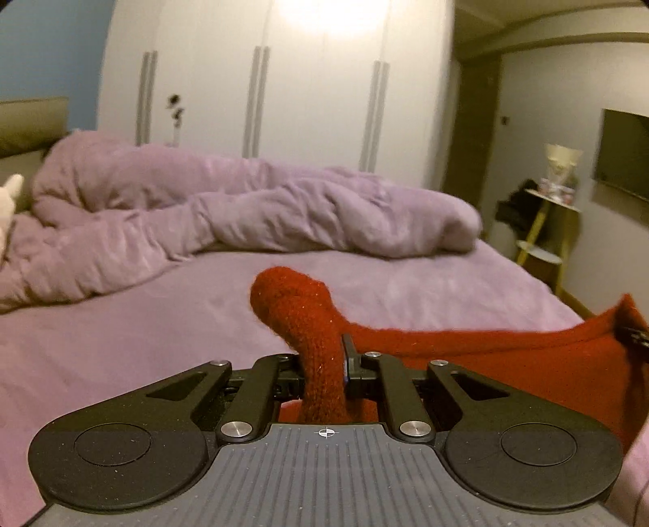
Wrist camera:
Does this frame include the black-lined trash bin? nope
How far is the surface at 575,164 to the surface at 381,104? 1.43 m
Tell which is farther away: the surface at 518,105 or the crumpled purple duvet at 243,215. Don't guess: give "not visible" if it isn't shown. the surface at 518,105
Locate a purple bed with one point. Don't guess: give "not visible" if it isn't shown. 122,345
